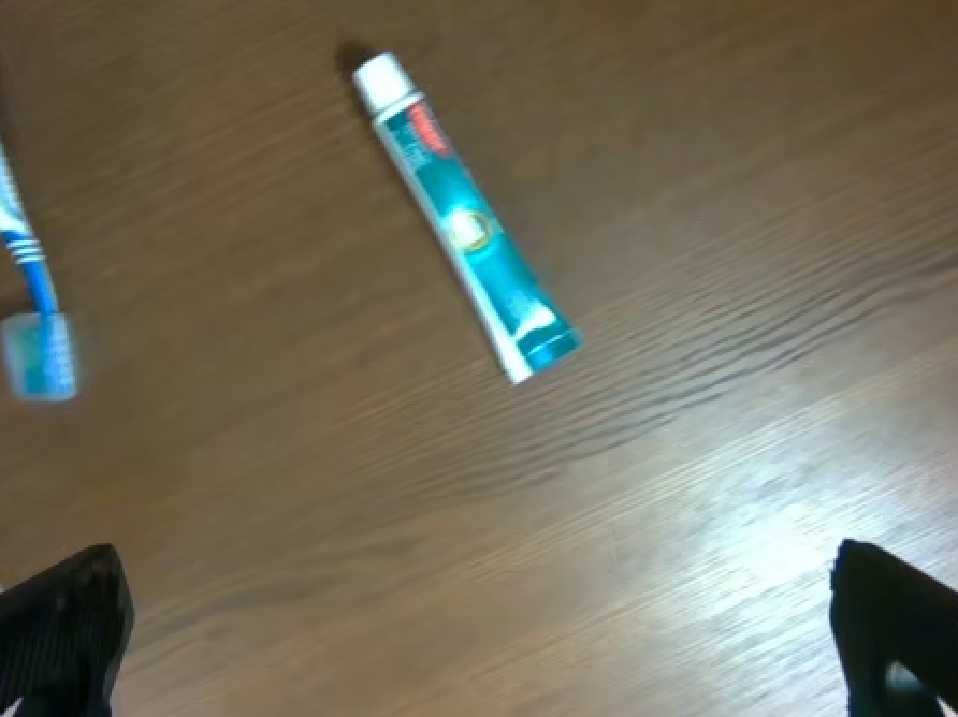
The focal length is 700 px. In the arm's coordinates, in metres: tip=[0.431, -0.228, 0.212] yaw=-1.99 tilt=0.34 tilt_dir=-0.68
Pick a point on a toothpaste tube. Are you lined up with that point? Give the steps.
Toothpaste tube: pixel (535, 340)
Where the gripper would land: (422, 358)
Offset right in the image ≈ 0.048 m
Offset up in the image ≈ 0.010 m
Image right, in the arm's axes = (cos(yaw), sin(yaw)) = (cos(-1.99), sin(-1.99)) = (-0.407, -0.913)
Image up, in the arm's axes = (-sin(yaw), cos(yaw)) = (0.913, -0.407)
Move = offset right × image right + offset up × image up = 0.048 × (-0.407, -0.913) + 0.010 × (0.913, -0.407) = (-0.010, -0.048) m
Goal = tip + move = (0.431, -0.228) + (-0.010, -0.048) = (0.421, -0.276) m
Distance to move = √((-0.010)² + (-0.048)²) = 0.049 m
Lined up (within 0.02 m)? 0.049 ≥ 0.02, so no
